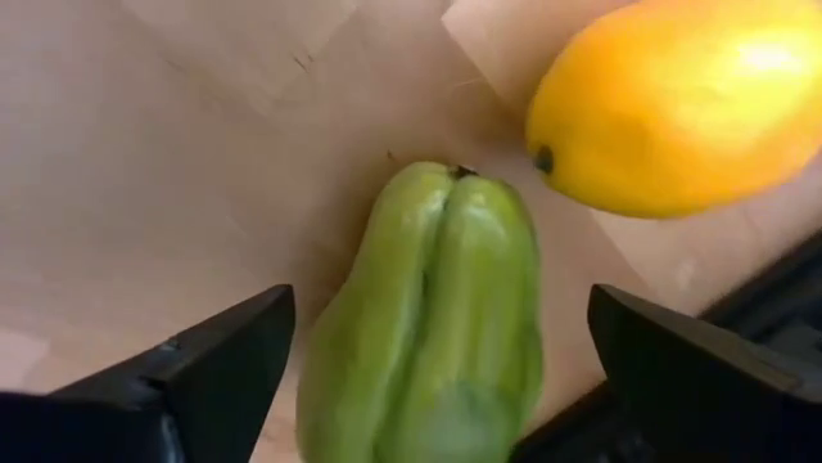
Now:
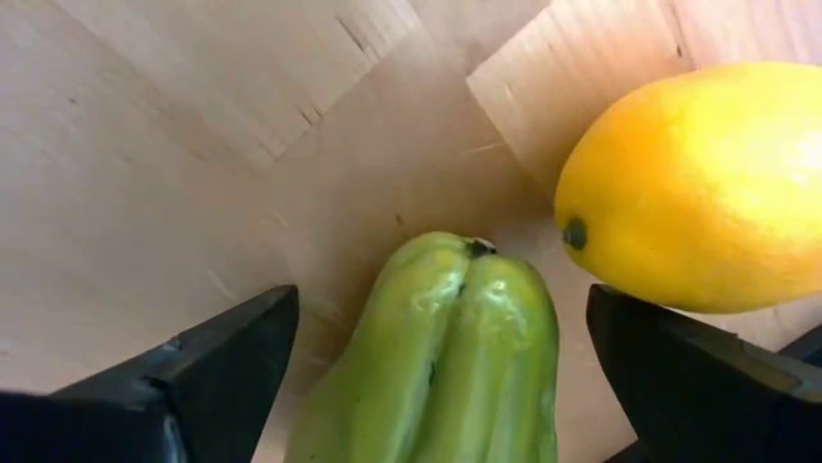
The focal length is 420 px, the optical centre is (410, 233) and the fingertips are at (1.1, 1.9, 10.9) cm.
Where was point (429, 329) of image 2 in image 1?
[419, 241]
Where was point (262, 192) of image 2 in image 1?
[265, 135]
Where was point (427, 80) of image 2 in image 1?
[406, 20]
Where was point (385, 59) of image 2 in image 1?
[367, 1]
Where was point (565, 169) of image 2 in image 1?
[536, 97]
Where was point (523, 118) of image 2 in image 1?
[497, 53]
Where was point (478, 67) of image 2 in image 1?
[452, 6]
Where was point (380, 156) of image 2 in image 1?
[369, 95]
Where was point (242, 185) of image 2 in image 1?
[246, 130]
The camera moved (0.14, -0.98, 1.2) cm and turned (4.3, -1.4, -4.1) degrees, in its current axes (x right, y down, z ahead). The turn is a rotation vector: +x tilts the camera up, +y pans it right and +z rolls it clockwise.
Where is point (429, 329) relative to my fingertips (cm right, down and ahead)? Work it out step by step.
In image 1: (419, 241)
Lens distortion: small
Corrected for the turn = (419, 241) rotated by (-4.3, 1.4, 4.1) degrees = (428, 274)
Parallax in y = 274 - 329 = -55 px
Pixels from centre = 274 - 233 = 41 px
Depth = (focal length * move down - pixels from centre * move ahead) / parallax = (420 * (-0.98) - 41 * 1.2) / (-55) = (-411.6 - 49.2) / (-55) = -460.8 / (-55) = 8.4 cm
Right of the camera = (x - centre x) * depth / focal length = (429 - 410) * 8.4 / 420 = 0.4 cm
Down from the camera = (y - centre y) * depth / focal length = (329 - 233) * 8.4 / 420 = 1.9 cm
From the fingertips = (right, down, depth) - fingertips = (0.4, 1.9, 8.4) - (1.1, 1.9, 10.9) = (-0.7, 0.0, -2.5) cm
Is that point where the fingertips would close? yes
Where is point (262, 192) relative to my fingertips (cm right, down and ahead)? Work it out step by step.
In image 1: (265, 135)
Lens distortion: small
Corrected for the turn = (265, 135) rotated by (-4.3, 1.4, 4.1) degrees = (285, 159)
Parallax in y = 159 - 192 = -33 px
Pixels from centre = 159 - 233 = -74 px
Depth = (focal length * move down - pixels from centre * move ahead) / parallax = (420 * (-0.98) - (-74) * 1.2) / (-33) = (-411.6 - (-88.8)) / (-33) = -322.8 / (-33) = 9.8 cm
Right of the camera = (x - centre x) * depth / focal length = (262 - 410) * 9.8 / 420 = -3.5 cm
Down from the camera = (y - centre y) * depth / focal length = (192 - 233) * 9.8 / 420 = -1.0 cm
From the fingertips = (right, down, depth) - fingertips = (-3.5, -1.0, 9.8) - (1.1, 1.9, 10.9) = (-4.6, -2.9, -1.1) cm
Is that point where the fingertips would close? no
